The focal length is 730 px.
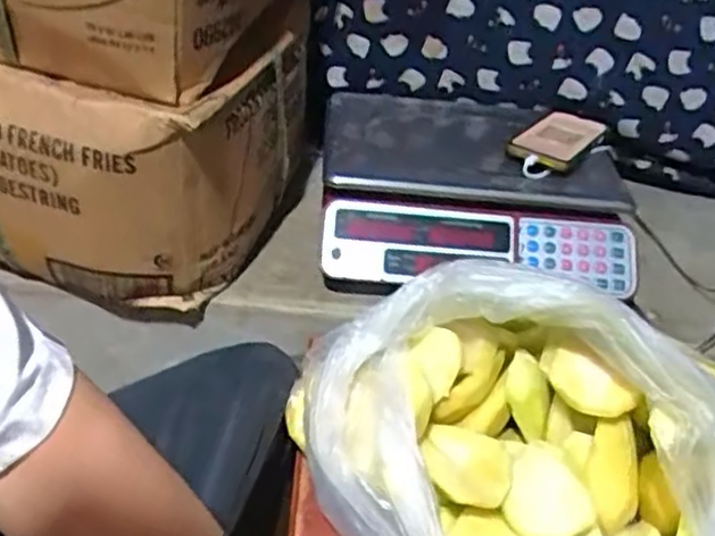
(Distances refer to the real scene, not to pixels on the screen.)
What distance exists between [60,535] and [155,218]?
1.148 ft

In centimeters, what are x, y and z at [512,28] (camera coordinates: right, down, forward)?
(19.4, -30.1, 91.7)

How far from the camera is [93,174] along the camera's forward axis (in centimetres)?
62.9

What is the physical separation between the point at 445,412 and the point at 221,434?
0.612 feet

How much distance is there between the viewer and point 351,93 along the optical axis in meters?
0.960

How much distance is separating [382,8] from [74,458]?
0.715m

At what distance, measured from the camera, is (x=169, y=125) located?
0.601 meters

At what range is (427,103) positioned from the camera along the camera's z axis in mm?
964

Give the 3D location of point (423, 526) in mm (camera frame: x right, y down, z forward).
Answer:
(46, 182, 515)

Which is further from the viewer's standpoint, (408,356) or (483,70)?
(483,70)

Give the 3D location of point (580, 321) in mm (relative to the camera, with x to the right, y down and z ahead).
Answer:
(175, 42, 574)

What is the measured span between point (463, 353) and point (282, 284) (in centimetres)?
25.6

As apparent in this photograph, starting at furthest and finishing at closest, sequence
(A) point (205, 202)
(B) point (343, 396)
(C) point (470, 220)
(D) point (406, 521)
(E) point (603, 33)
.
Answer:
(E) point (603, 33) → (C) point (470, 220) → (A) point (205, 202) → (B) point (343, 396) → (D) point (406, 521)

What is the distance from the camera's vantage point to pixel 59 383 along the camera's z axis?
362 mm

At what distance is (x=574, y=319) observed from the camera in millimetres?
577

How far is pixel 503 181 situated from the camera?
2.708 ft

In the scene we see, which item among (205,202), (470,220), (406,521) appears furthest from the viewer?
(470,220)

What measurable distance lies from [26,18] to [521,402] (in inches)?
20.35

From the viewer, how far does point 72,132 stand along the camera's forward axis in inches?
24.22

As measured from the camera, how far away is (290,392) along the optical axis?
0.623 m

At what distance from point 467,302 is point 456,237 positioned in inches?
7.67

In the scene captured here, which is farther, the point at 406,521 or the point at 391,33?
the point at 391,33

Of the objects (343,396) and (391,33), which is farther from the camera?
(391,33)
